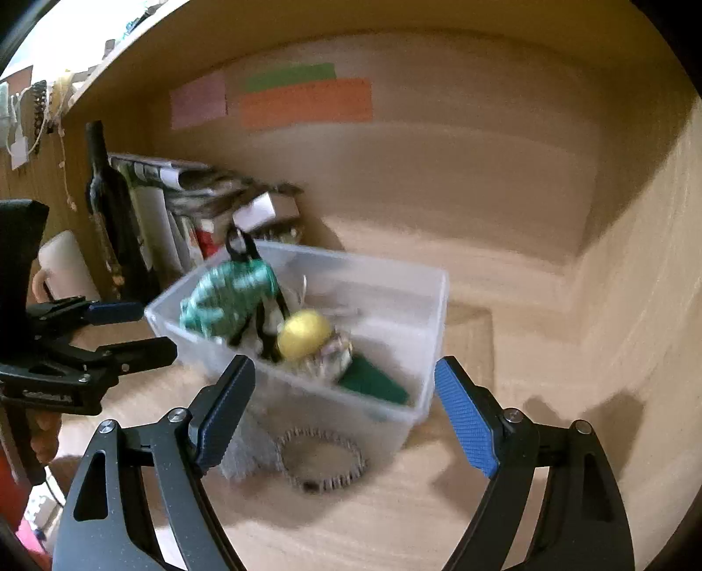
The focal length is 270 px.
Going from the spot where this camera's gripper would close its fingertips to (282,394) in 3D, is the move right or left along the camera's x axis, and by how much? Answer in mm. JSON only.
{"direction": "left", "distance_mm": 46}

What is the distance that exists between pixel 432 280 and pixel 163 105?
57.7 centimetres

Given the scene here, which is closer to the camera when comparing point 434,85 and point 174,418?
point 174,418

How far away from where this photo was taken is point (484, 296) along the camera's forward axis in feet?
1.10

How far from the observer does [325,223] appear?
40.7cm

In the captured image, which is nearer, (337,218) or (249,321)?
(249,321)

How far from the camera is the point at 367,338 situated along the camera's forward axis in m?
0.29

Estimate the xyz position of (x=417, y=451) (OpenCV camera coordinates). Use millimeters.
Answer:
(58, 127, 180)

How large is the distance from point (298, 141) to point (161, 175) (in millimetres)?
203

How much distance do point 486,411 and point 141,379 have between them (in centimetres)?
32.6

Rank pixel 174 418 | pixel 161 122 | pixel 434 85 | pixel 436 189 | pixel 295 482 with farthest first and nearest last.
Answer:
1. pixel 161 122
2. pixel 436 189
3. pixel 434 85
4. pixel 295 482
5. pixel 174 418

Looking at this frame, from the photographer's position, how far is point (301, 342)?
0.22 m

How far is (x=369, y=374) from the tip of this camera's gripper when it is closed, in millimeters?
87

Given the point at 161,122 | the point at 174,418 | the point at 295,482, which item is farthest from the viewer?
the point at 161,122

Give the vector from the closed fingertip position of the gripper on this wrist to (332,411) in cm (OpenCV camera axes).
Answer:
(-0.9, 4.5, 4.0)

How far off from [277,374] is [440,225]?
293 millimetres

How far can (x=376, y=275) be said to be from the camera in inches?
11.06

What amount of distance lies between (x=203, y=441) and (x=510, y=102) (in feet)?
1.29

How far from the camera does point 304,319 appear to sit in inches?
8.82

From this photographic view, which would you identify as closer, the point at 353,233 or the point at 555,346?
the point at 555,346

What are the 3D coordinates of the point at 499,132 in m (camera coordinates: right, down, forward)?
(0.190, -0.193, 0.249)

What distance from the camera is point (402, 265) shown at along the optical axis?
263 millimetres

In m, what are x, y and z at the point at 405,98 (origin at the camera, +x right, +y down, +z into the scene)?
(0.076, -0.236, 0.267)

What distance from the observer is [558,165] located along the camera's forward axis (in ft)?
0.77

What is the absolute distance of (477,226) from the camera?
1.081ft

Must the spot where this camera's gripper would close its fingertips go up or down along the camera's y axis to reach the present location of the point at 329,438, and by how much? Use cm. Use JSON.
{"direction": "down", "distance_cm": 8.2}

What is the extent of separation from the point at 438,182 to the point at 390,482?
335 millimetres
